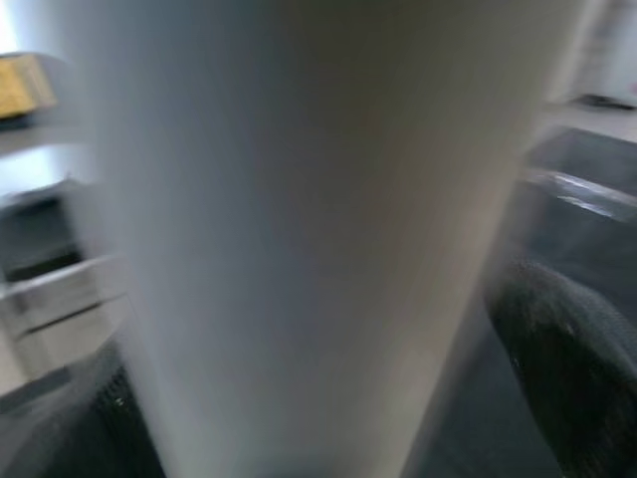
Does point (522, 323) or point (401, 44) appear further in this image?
point (522, 323)

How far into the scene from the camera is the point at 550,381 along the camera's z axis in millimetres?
75

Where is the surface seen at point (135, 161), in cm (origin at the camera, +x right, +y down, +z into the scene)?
(-2.9, -1.2, 6.5)

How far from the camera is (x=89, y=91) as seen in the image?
6.2 centimetres

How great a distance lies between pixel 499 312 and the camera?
0.281 feet

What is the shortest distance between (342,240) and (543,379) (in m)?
0.048

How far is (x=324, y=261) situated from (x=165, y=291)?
0.031m

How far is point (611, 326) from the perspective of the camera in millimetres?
66

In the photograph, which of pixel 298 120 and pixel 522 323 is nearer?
pixel 298 120

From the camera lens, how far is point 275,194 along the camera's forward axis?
62 mm

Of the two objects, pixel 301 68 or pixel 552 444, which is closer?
pixel 301 68

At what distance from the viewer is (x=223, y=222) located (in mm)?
66

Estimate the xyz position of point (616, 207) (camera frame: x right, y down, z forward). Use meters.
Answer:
(0.301, -0.029, 0.404)

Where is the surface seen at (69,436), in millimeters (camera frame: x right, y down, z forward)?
(-39, 31, 63)

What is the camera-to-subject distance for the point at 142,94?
60 millimetres

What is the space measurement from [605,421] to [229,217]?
6.8 cm

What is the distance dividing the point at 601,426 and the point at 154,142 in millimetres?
84

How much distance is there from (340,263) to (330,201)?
0.011 meters

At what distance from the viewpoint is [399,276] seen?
7.0cm

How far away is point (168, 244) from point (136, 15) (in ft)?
0.116

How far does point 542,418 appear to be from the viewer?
78 millimetres
